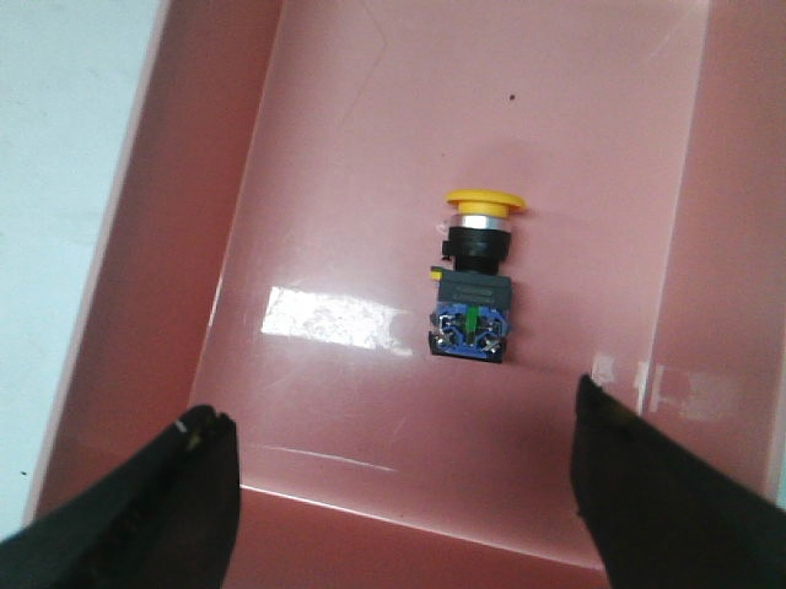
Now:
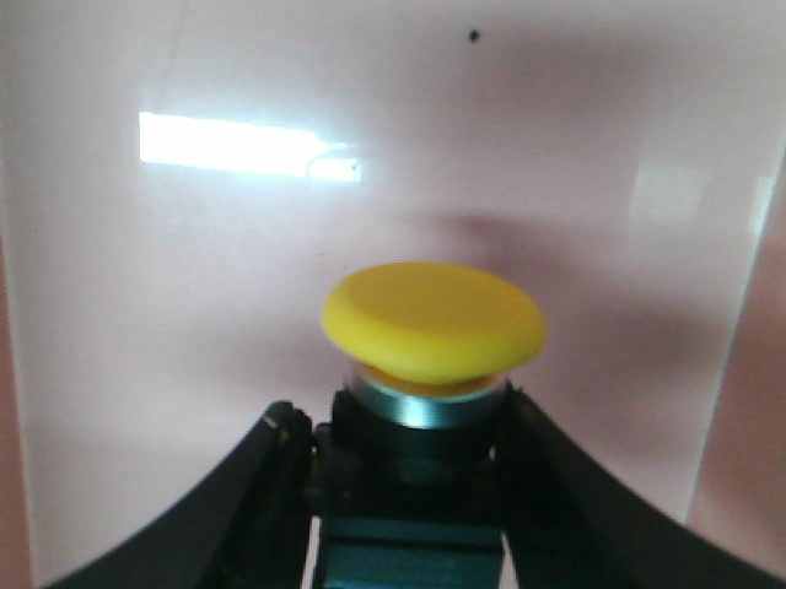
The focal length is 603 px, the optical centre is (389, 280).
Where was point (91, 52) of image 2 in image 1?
[314, 77]
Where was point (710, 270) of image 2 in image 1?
[644, 220]
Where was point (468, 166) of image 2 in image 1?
[504, 149]
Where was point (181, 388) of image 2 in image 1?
[323, 264]
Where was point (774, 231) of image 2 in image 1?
[680, 197]
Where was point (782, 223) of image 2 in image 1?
[684, 192]
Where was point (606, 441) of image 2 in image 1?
[582, 325]
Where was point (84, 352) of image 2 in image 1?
[272, 236]
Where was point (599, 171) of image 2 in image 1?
[578, 157]
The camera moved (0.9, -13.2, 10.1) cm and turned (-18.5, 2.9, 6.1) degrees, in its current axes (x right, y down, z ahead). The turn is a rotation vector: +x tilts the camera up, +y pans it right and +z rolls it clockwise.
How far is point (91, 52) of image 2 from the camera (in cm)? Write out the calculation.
Same point in image 1: (314, 77)
Lens distortion: small
With the camera's turn undone = (314, 77) rotated by (18.5, -2.9, -6.1) degrees = (228, -165)
Disparity in y = -165 − 52 = -217 px
Pixels from centre = -165 − 280 = -445 px
Depth = (focal length × move down − pixels from centre × move ahead) / disparity = (603 × (-13.2) − (-445) × 10.1) / (-217) = (-7959.6 − (-4494.5)) / (-217) = -3465.1 / (-217) = 16.0 cm
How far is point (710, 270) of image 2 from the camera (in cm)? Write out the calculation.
Same point in image 1: (644, 220)
Lens distortion: small
With the camera's turn undone = (644, 220) rotated by (18.5, -2.9, -6.1) degrees = (612, -15)
Disparity in y = -15 − 270 = -285 px
Pixels from centre = -15 − 280 = -295 px
Depth = (focal length × move down − pixels from centre × move ahead) / disparity = (603 × (-13.2) − (-295) × 10.1) / (-285) = (-7959.6 − (-2979.5)) / (-285) = -4980.1 / (-285) = 17.5 cm
